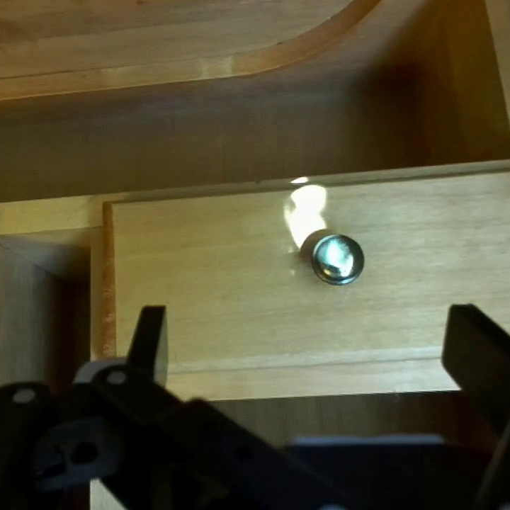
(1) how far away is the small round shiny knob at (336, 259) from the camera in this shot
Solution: It's roughly 21.9 cm from the lens.
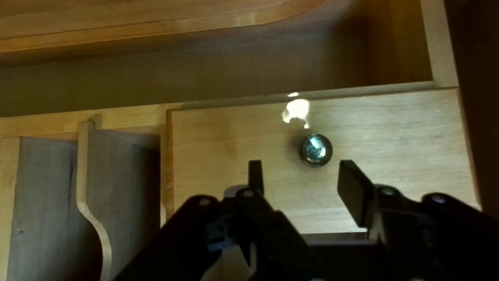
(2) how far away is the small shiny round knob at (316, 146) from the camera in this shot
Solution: It's roughly 18.4 cm from the lens.
